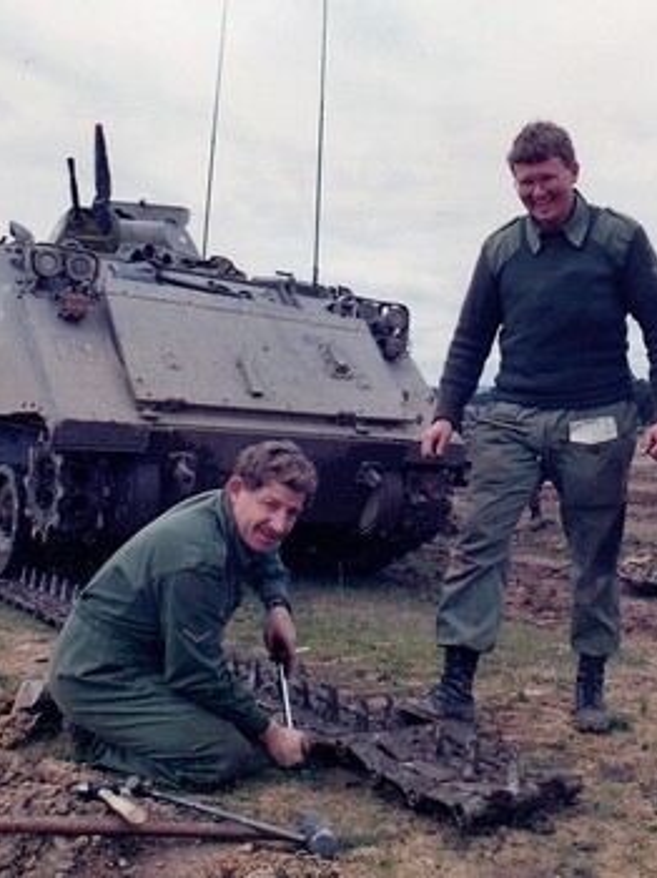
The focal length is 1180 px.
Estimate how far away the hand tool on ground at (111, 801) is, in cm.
295.7
